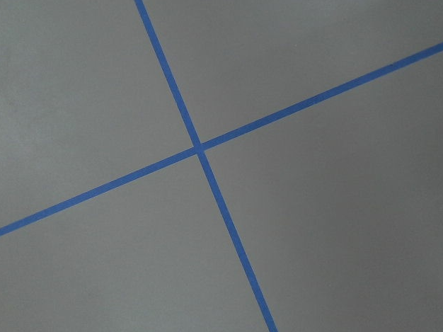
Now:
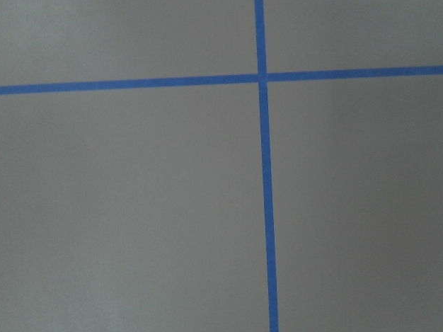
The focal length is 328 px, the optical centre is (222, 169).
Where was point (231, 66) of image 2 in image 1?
[170, 148]
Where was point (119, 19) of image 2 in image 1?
[68, 143]
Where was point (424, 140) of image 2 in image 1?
[352, 151]
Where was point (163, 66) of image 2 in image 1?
[116, 168]
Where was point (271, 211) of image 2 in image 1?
[246, 256]
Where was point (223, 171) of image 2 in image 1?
[195, 236]
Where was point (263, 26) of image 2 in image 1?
[185, 107]
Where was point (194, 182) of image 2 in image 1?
[174, 254]
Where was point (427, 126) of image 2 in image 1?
[349, 138]
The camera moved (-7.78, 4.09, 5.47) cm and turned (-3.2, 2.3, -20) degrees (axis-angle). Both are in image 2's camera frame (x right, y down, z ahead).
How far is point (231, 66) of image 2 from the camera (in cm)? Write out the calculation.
Same point in image 1: (170, 148)
Lens distortion: small
With the camera's turn undone = (170, 148) rotated by (3.2, -2.3, 20) degrees = (170, 111)
Parallax in x = 170 - 231 = -61 px
Pixels from centre = 170 - 222 = -52 px
Depth = (focal length * move right - pixels from centre * move ahead) / parallax = (328 * (-7.78) - (-52) * 5.47) / (-61) = (-2551.84 - (-284.44)) / (-61) = -2267.4 / (-61) = 37.2 cm
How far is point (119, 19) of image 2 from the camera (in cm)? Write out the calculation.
Same point in image 1: (68, 143)
Lens distortion: small
With the camera's turn undone = (68, 143) rotated by (3.2, -2.3, 20) degrees = (72, 69)
Parallax in y = 69 - 19 = 50 px
Pixels from centre = 69 - 169 = -100 px
Depth = (focal length * move down - pixels from centre * move ahead) / parallax = (328 * 4.09 - (-100) * 5.47) / 50 = (1341.52 - (-547)) / 50 = 1888.52 / 50 = 37.8 cm
